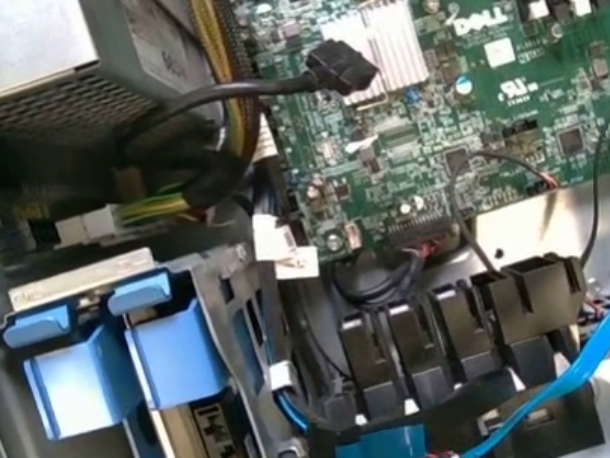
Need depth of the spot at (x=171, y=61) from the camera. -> 0.248 metres from the camera.
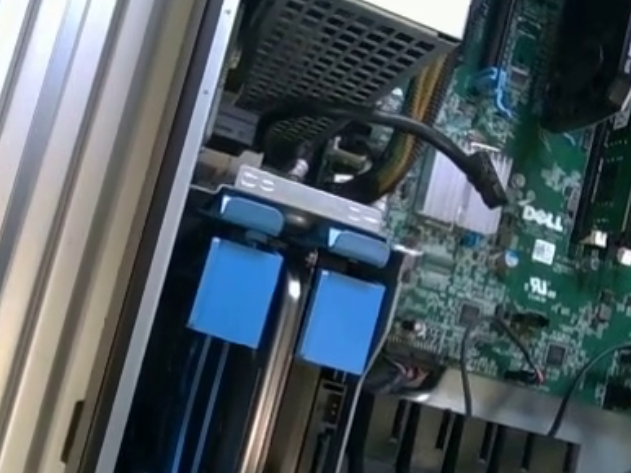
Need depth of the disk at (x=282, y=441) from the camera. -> 0.180 metres from the camera.
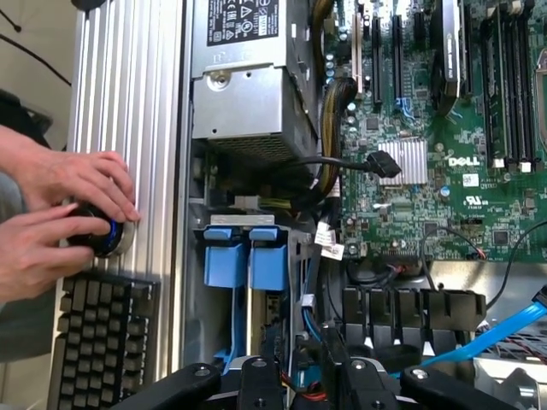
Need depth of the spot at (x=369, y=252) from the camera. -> 0.332 metres from the camera.
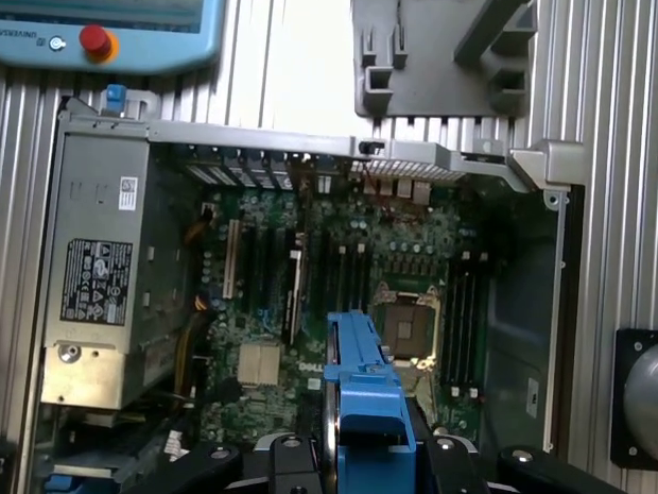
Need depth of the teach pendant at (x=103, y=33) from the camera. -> 0.437 metres from the camera.
